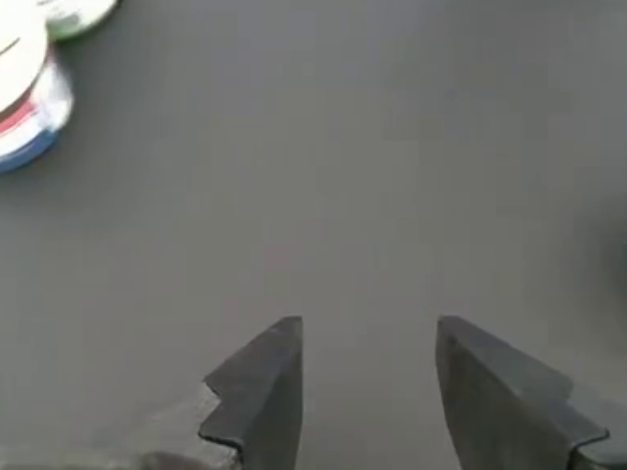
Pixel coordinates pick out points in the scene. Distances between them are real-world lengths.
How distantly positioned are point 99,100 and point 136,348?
14.0cm

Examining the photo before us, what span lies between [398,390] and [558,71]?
8.44 inches

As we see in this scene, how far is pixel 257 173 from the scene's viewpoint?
0.279 metres

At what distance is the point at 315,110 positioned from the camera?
0.296 m

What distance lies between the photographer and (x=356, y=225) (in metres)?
0.271

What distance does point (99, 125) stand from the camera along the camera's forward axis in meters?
0.285

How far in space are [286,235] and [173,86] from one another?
4.30 inches

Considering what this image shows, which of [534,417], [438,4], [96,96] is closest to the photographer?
[534,417]

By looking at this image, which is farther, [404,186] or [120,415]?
[404,186]

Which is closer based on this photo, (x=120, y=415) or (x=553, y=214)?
(x=120, y=415)

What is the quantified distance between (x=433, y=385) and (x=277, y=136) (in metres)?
0.153

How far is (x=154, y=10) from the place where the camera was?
0.316 m

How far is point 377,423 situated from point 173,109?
0.196 meters

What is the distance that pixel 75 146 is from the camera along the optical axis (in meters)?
0.279

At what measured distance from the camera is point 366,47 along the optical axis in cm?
31.4

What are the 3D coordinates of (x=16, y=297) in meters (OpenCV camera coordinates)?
(-0.140, 0.030, 0.247)

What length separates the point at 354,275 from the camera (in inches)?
10.26

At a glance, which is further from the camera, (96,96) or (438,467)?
(96,96)

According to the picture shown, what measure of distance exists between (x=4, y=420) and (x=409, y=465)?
0.180 metres

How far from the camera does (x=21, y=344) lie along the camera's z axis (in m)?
0.239

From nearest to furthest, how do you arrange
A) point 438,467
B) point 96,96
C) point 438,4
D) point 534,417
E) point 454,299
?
1. point 534,417
2. point 438,467
3. point 454,299
4. point 96,96
5. point 438,4

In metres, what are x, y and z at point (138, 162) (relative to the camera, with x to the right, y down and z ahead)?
(-0.092, -0.038, 0.278)

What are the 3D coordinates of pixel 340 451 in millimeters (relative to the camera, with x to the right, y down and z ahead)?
(12, 96, 229)
